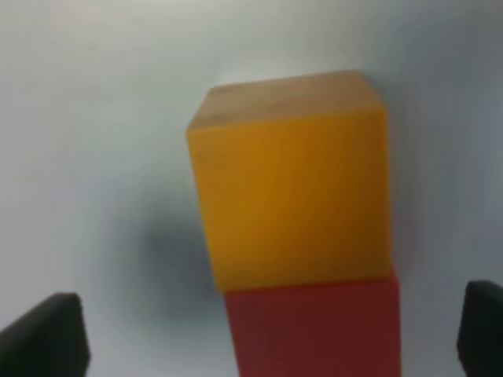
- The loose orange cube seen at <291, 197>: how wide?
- About 4.1 centimeters
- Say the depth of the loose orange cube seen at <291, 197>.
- About 10.6 centimeters
